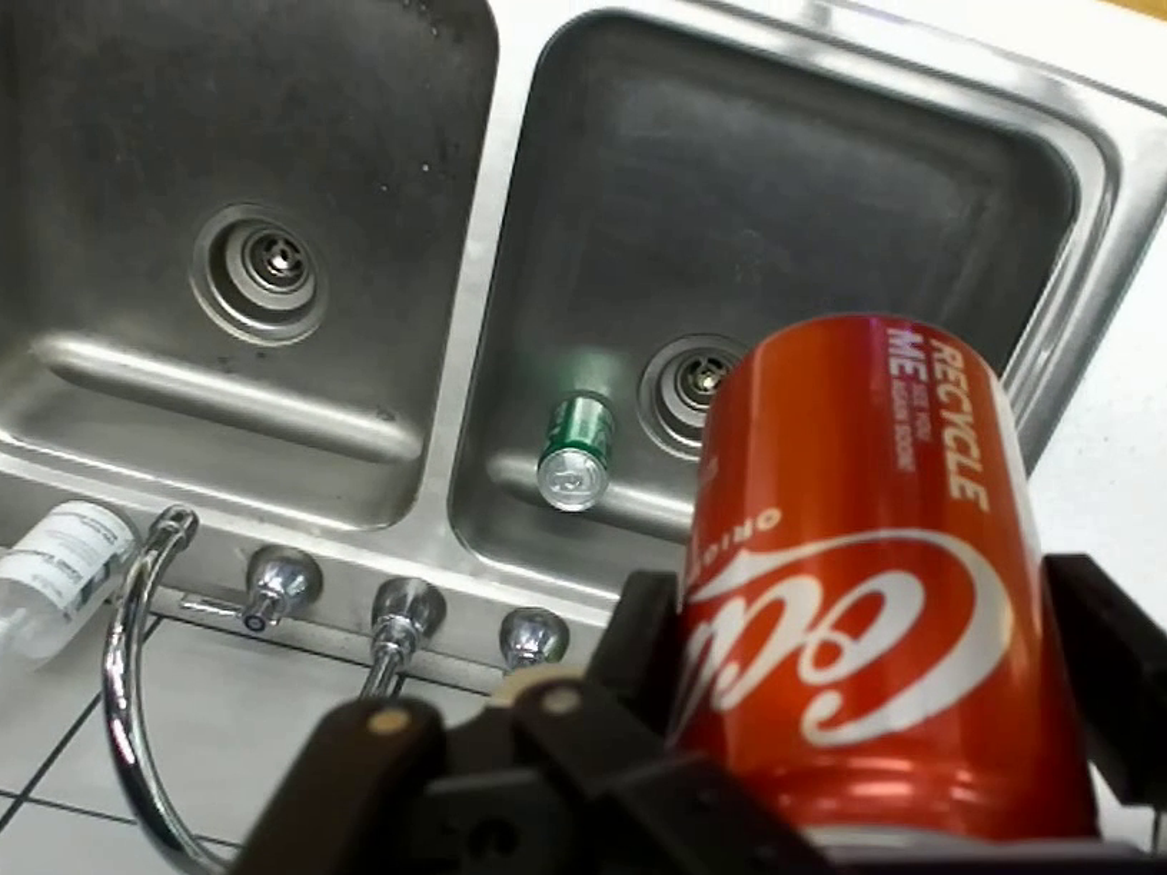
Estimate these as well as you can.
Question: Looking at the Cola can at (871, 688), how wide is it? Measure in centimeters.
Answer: 5.0 centimeters

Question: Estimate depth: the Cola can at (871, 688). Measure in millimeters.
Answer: 126 millimeters

